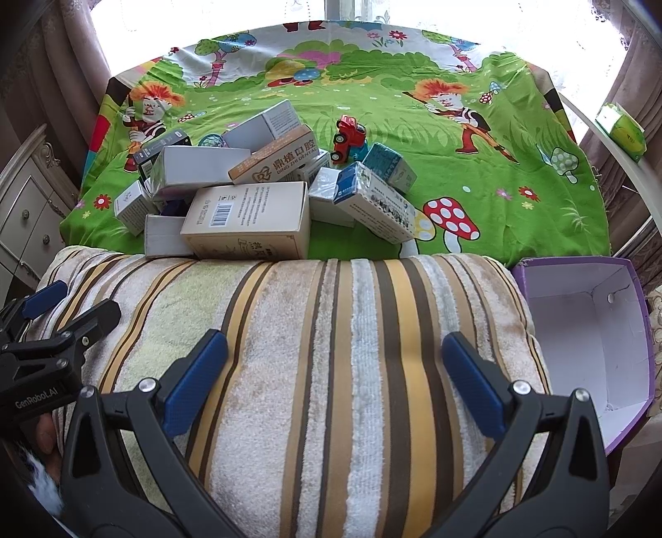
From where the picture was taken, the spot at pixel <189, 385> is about 2.8 in away.
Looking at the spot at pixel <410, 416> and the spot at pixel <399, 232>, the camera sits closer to the spot at pixel <410, 416>.
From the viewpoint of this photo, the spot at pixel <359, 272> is 5.4 in away.
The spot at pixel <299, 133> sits 7.6 in from the camera.
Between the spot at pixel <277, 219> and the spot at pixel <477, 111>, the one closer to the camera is the spot at pixel <277, 219>.
